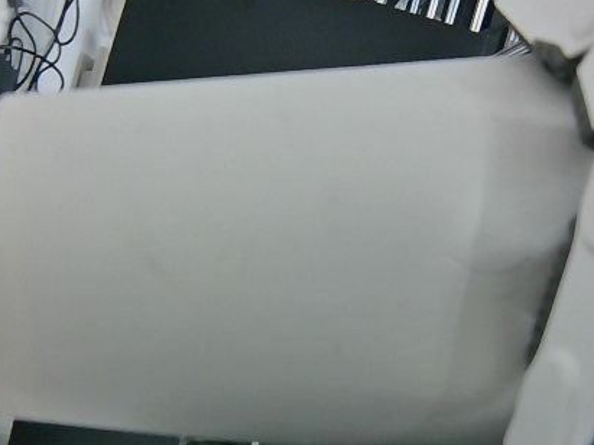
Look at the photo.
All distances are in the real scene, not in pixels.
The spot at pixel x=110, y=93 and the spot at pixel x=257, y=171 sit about 30 mm from each other.
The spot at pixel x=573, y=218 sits 89 mm from the camera.
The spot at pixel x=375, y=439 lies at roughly 105 mm from the camera.
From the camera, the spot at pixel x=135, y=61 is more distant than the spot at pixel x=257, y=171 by 504 mm.
